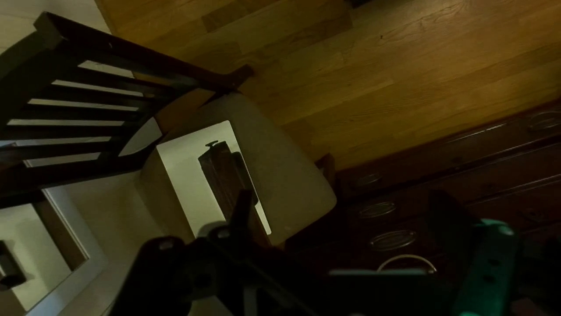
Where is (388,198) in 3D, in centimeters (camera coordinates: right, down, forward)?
(27.4, 9.9, 83.2)

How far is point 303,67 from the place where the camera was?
114.0cm

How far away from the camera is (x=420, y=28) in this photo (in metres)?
1.073

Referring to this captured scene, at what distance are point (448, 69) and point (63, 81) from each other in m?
1.109

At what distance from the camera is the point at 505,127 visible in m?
1.005

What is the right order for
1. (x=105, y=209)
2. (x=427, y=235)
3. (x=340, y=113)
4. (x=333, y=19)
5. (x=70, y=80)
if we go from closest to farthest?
(x=70, y=80), (x=427, y=235), (x=105, y=209), (x=333, y=19), (x=340, y=113)

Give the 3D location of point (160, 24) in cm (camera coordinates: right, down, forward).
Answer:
(-43.8, -48.6, 115.2)

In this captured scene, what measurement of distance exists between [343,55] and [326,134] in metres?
0.288

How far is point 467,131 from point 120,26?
128.5 cm

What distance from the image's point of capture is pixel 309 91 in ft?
3.824

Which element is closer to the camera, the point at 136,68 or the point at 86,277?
the point at 136,68

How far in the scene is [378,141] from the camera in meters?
1.196

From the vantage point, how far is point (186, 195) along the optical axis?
0.805 meters

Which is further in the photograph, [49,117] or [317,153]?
[317,153]

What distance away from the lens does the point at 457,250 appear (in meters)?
0.134

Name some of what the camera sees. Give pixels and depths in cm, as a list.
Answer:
- rail (219, 171): 48.9 cm

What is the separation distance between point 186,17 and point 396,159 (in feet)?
2.862

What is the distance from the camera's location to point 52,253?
677 mm
